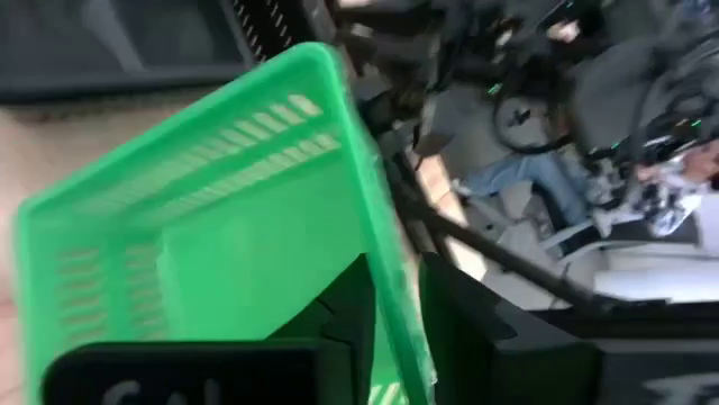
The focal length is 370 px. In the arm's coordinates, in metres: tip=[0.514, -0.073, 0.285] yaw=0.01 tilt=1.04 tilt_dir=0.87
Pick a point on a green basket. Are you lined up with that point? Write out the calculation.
Green basket: pixel (163, 241)
Where the gripper would land if lowered vertically: (238, 294)
Gap right in the picture ≈ -0.025 m
Gap up in the picture ≈ 0.026 m
Picture right, in the arm's axes = (cos(yaw), sin(yaw)) = (cos(0.01), sin(0.01)) = (1.000, 0.010)
Picture up, in the arm's axes = (-sin(yaw), cos(yaw)) = (-0.010, 1.000)
Move = gap right × picture right + gap up × picture up = -0.025 × (1.000, 0.010) + 0.026 × (-0.010, 1.000) = (-0.025, 0.026) m
Target = tip + move = (0.514, -0.073) + (-0.025, 0.026) = (0.489, -0.047) m
Distance to move = √((-0.025)² + 0.026²) = 0.036 m
Lined up (within 0.02 m)? 0.036 ≥ 0.02, so no
